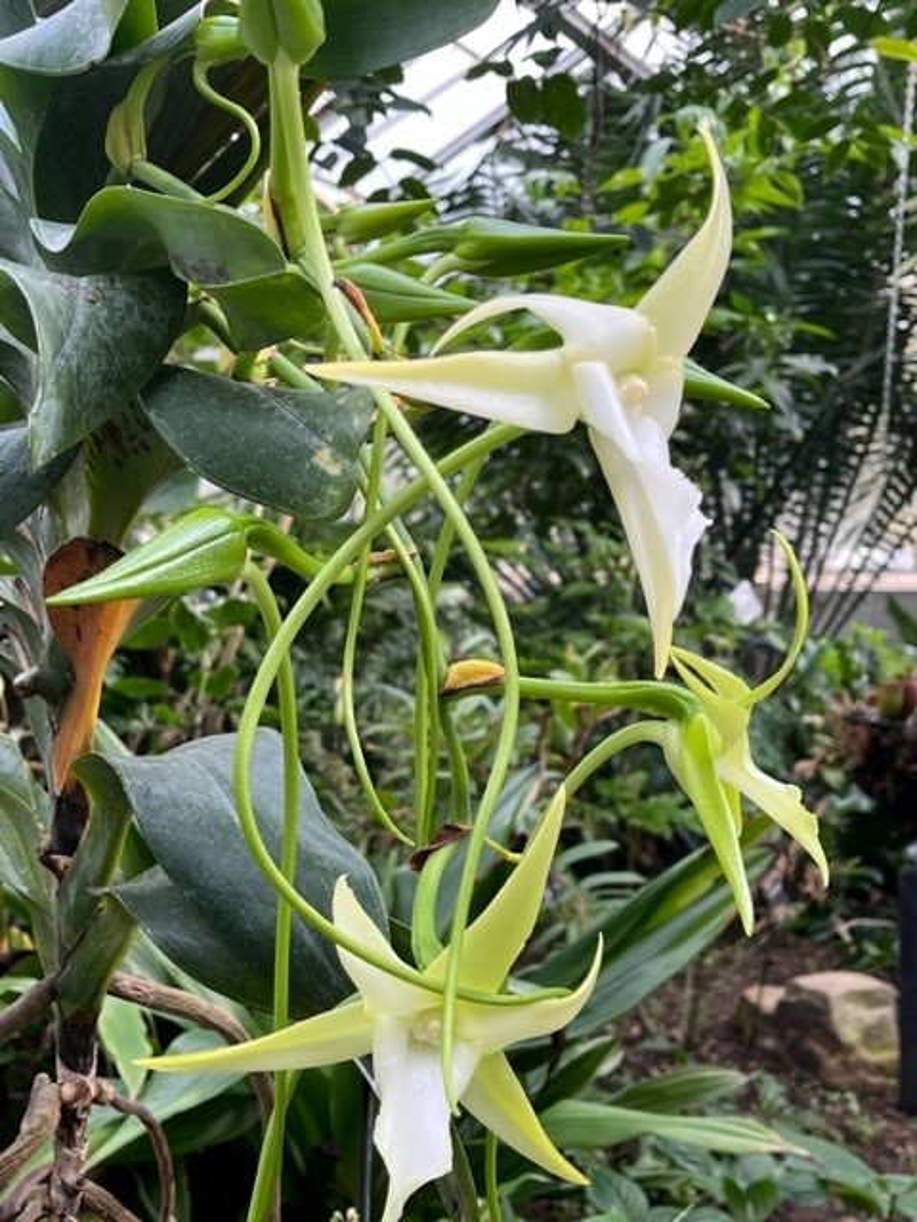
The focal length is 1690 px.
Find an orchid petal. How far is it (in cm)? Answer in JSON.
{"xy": [476, 384], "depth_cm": 46.5}
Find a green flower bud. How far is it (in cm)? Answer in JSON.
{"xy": [172, 560], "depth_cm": 46.5}
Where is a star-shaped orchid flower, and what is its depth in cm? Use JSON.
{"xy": [600, 396], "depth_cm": 46.8}
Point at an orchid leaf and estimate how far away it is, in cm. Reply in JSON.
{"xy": [191, 256], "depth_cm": 51.5}
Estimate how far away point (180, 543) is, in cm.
47.0
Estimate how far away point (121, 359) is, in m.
0.518
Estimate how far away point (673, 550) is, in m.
0.460
